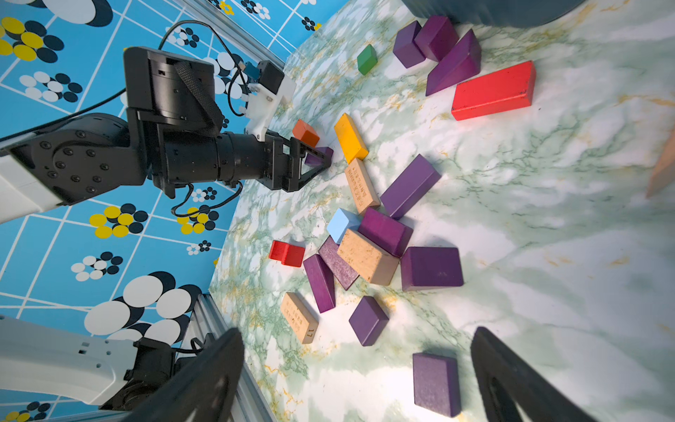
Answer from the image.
Q: I need the width of the red block near (500, 91). Roughly is fine.
A: About 3 cm.
Q: what's the real distance the purple brick near (418, 178) to the light-blue cube near (345, 220)
Roughly is fine.
A: approx 9 cm
Q: Give your best guess for how wide the purple brick near (418, 178) is. Roughly is fine.
A: Approximately 3 cm.
